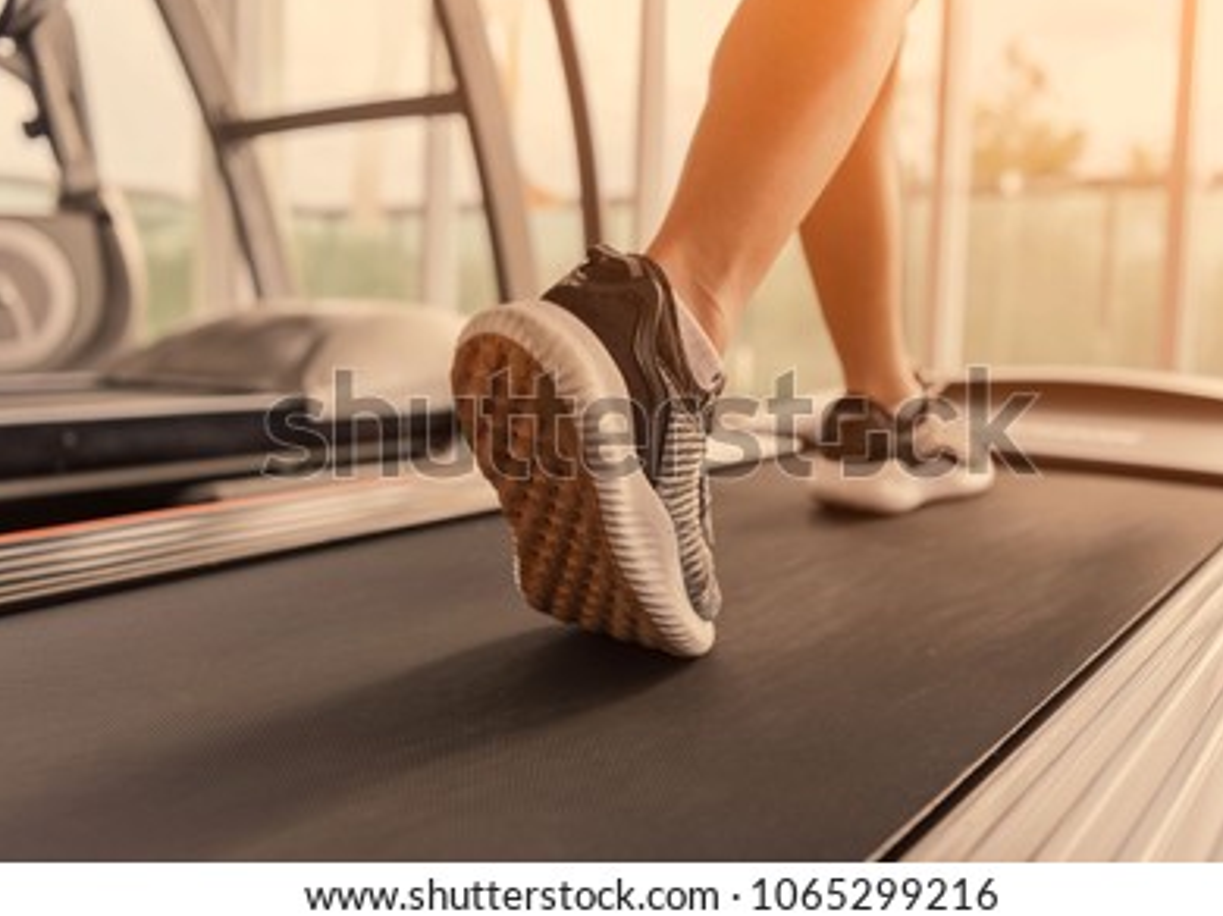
sensor-to-white sneaker at column 895, row 456 distance: 1.92 m.
deeper of pixel column 628, row 321 and pixel column 500, row 183: Pixel column 500, row 183.
more remote of pixel column 873, row 205 and the grey running shoe at column 597, row 453: Pixel column 873, row 205.
